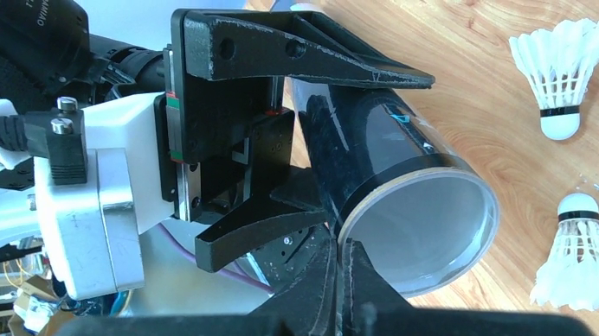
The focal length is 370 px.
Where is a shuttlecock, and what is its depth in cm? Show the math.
Location: (585, 260)
Endpoints: (586, 309), (589, 196)
Apparent span = √((589 - 586)² + (309 - 196)²) = 113 px
True span ≈ 8.0 cm
Distance = focal length · true span / apparent span = 370 · 8.0 / 113 = 26.2 cm
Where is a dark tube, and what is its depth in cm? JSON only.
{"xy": [378, 129], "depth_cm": 15.8}
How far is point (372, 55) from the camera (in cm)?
20.1
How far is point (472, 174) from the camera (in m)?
0.136
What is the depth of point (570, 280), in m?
0.250
